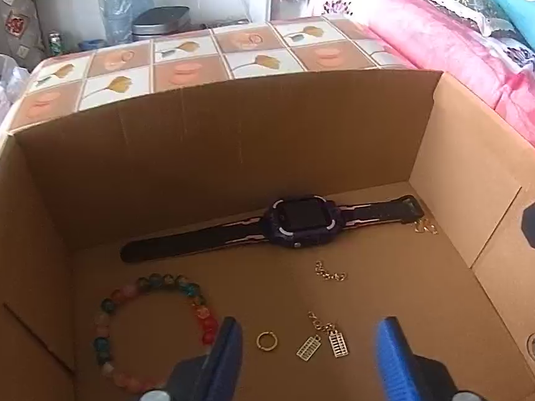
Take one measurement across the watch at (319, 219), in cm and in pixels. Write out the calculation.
Actual size ~ 23.3 cm
Edges: (131, 240), (422, 208)
Size in pixels = sqrt((422 - 131)**2 + (240 - 208)**2) = 293 px
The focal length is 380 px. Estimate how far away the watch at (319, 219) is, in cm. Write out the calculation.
Depth = focal length * actual size / size in pixels = 380 * 23.3 / 293 = 30.2 cm
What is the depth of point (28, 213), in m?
0.184
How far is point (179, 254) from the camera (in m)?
0.265
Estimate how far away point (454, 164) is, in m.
0.267
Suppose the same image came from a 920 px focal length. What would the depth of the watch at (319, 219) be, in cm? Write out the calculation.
Depth = focal length * actual size / size in pixels = 920 * 23.3 / 293 = 73.2 cm
